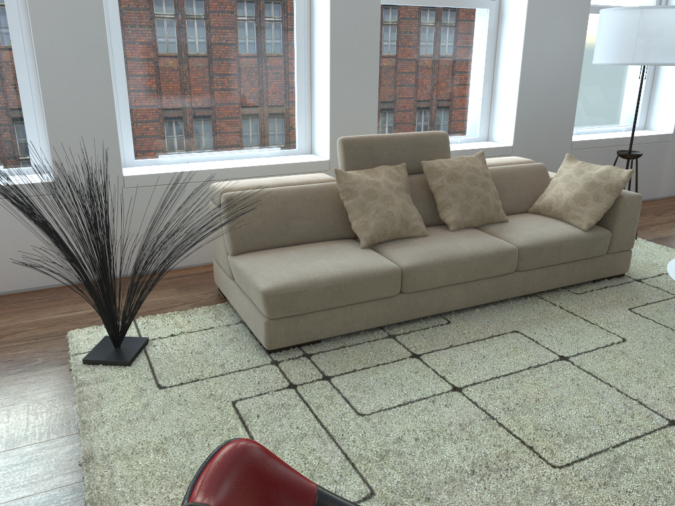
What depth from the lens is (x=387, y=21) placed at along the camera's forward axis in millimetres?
4543

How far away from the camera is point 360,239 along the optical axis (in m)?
3.28

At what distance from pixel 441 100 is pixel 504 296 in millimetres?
2185

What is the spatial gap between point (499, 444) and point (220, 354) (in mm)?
1373

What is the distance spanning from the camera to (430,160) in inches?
148

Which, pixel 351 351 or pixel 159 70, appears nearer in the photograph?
pixel 351 351

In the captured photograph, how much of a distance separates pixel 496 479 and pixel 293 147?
3080 millimetres

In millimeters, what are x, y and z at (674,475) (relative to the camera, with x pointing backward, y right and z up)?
(-2073, 1196, -789)

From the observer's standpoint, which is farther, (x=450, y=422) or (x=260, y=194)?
(x=260, y=194)

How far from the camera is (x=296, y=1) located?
165 inches

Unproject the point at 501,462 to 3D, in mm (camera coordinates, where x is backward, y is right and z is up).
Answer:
(-2137, 599, -765)

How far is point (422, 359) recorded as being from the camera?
9.30 feet

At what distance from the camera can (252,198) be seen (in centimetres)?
325

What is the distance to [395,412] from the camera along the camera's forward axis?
2.43 metres

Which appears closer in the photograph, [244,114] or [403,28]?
[244,114]

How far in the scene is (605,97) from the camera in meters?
5.80

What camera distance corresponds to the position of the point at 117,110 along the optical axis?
3885mm

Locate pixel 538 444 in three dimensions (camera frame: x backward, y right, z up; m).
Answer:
(-2.23, 0.77, -0.73)

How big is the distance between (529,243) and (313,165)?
1.65 metres

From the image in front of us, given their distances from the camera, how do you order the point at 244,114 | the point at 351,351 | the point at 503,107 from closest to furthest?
the point at 351,351, the point at 244,114, the point at 503,107

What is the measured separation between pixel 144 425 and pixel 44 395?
22.3 inches

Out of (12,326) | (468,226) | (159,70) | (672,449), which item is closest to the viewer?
(672,449)

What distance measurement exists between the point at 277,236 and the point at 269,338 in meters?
0.66
